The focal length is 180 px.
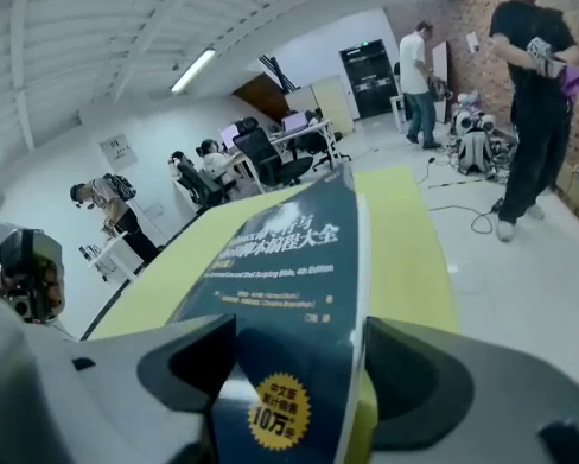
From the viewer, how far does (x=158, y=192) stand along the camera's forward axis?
112.44 inches

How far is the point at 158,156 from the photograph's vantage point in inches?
112.24

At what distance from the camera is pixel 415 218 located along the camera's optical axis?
0.19 metres

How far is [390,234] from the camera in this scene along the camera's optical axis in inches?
7.58

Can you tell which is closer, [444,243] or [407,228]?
[407,228]

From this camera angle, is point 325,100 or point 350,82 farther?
point 350,82

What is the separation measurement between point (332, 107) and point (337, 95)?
0.38m

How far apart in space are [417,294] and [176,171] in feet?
9.16

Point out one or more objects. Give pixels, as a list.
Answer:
- book (282, 279)

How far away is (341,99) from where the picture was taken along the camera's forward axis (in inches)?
172.90

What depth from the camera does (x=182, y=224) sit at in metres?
3.26

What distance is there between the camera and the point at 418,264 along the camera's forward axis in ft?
0.49

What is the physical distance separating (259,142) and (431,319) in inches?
84.74

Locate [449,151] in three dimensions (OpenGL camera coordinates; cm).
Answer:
(204.9, 105.6, -171.0)

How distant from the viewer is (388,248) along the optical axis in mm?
178

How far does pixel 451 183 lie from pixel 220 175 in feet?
9.17

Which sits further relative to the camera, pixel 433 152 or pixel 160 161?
pixel 160 161

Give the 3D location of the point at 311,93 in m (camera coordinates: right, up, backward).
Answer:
(0.620, 4.174, -4.564)
